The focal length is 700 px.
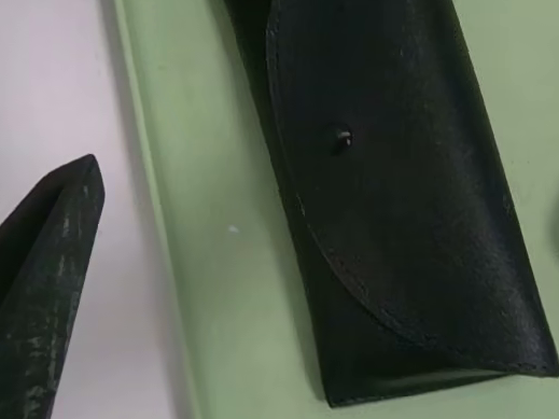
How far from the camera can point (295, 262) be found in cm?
23.6

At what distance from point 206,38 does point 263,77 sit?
0.03m

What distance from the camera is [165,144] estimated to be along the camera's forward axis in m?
0.24

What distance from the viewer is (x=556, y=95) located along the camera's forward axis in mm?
250

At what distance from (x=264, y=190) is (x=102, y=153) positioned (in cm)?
5.7

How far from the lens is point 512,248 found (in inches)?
7.97

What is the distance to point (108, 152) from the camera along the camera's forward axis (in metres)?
0.24

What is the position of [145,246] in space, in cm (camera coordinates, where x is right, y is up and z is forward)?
(-4.5, -1.2, 23.6)

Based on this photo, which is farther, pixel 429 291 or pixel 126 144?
pixel 126 144

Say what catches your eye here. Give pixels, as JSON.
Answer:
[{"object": "black glasses case", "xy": [380, 143]}]

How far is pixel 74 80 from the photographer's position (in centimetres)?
24.3

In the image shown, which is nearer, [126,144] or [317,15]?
[317,15]

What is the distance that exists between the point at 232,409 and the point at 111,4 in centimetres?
14.6

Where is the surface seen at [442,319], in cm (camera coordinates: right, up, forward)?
(4.8, -3.2, 20.2)

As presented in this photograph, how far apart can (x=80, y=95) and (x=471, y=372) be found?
15.8 cm

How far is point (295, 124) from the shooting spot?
21.3 centimetres

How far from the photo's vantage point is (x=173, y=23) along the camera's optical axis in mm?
245
